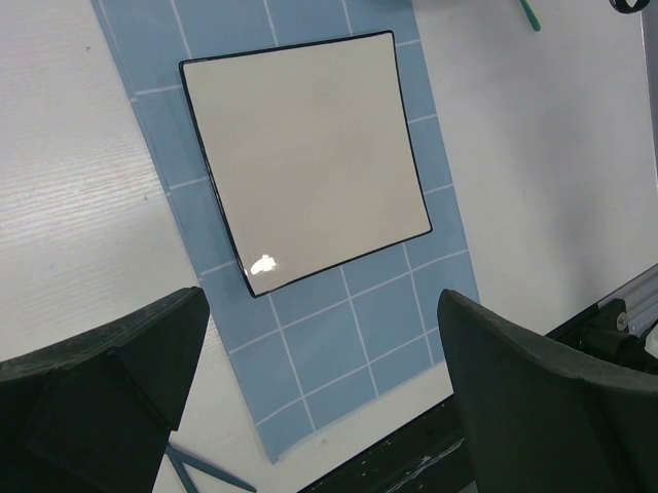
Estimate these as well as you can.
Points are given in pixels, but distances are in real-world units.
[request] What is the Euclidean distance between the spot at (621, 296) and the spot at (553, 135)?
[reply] Around 0.306m
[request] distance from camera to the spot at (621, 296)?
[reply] Around 0.649m
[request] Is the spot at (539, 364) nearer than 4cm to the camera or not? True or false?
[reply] False
